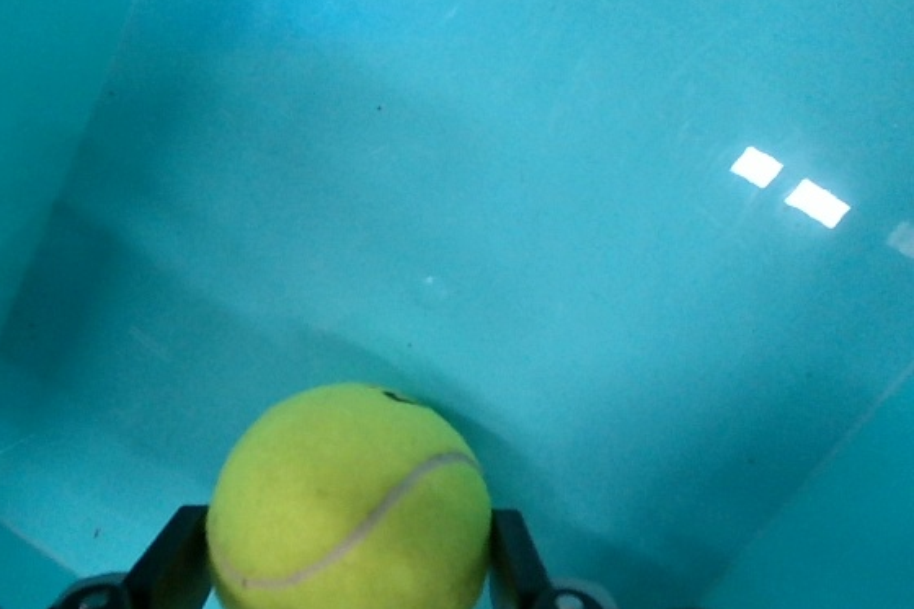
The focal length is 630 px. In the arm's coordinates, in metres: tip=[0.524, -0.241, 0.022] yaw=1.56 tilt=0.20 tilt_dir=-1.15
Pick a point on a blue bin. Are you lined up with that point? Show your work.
Blue bin: pixel (563, 177)
Going straight down, the gripper lands at: (354, 536)
Gap right in the picture ≈ 0.051 m
Gap up in the picture ≈ 0.091 m
Picture right, in the arm's axes = (cos(yaw), sin(yaw)) = (cos(1.56), sin(1.56)) = (0.011, 1.000)
Picture up, in the arm's axes = (-sin(yaw), cos(yaw)) = (-1.000, 0.011)
Move = gap right · picture right + gap up · picture up = 0.051 · (0.011, 1.000) + 0.091 · (-1.000, 0.011) = (-0.090, 0.052) m
New position = tip + move = (0.524, -0.241) + (-0.090, 0.052) = (0.434, -0.189) m
Distance to move = √((-0.090)² + 0.052²) = 0.104 m
Lined up (within 0.02 m)? 0.104 ≥ 0.02, so no
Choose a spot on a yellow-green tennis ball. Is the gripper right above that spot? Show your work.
Yellow-green tennis ball: pixel (350, 515)
Going straight down, the gripper lands at: (354, 536)
Gap right in the picture ≈ 0.007 m
Gap up in the picture ≈ 0.023 m
Picture right, in the arm's axes = (cos(yaw), sin(yaw)) = (cos(1.56), sin(1.56)) = (0.011, 1.000)
Picture up, in the arm's axes = (-sin(yaw), cos(yaw)) = (-1.000, 0.011)
Move = gap right · picture right + gap up · picture up = 0.007 · (0.011, 1.000) + 0.023 · (-1.000, 0.011) = (-0.023, 0.007) m
New position = tip + move = (0.524, -0.241) + (-0.023, 0.007) = (0.501, -0.234) m
Distance to move = √((-0.023)² + 0.007²) = 0.024 m
Lined up (within 0.02 m)? 0.024 ≥ 0.02, so no
